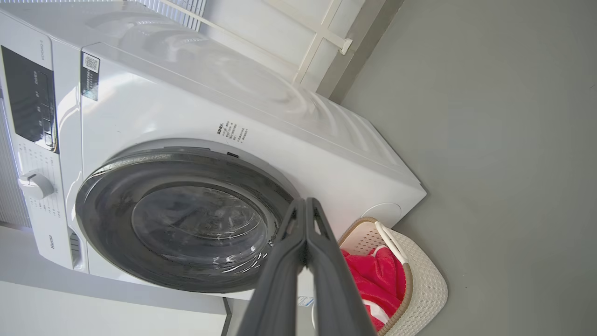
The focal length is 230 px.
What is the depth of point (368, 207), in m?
0.533
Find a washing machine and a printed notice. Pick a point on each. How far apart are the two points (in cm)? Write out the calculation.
Washing machine: at (173, 143), depth ≈ 40.1 cm
Printed notice: at (231, 131), depth ≈ 40.1 cm
Gap in the image plane ≈ 10.4 cm
Depth gap = 40.1 − 40.1 = 0.0 cm
Distance = √(gap in the image plane² + depth gap²) = √(10.4² + 0.0²) = 10.4 cm
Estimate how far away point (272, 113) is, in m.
0.463
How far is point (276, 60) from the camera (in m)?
1.227
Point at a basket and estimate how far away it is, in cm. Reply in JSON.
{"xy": [367, 234], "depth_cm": 56.4}
